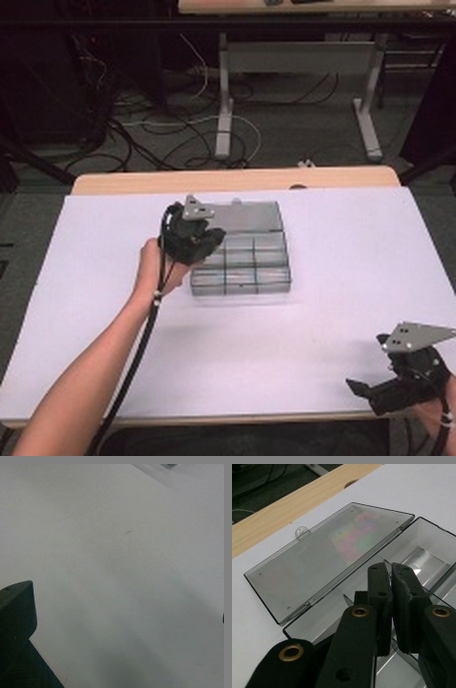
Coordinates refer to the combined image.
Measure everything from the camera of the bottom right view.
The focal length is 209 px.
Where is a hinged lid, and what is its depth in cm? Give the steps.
Pixel: (329, 554)
Opposite edges: (263, 602), (379, 508)
Span in pixels = √((379 - 263)² + (602 - 508)²) = 149 px
Real span ≈ 18.5 cm
Distance = focal length · real span / span in pixels = 209 · 18.5 / 149 = 25.9 cm
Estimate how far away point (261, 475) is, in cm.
172.9
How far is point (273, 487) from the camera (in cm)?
161.5
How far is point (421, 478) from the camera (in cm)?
35.0
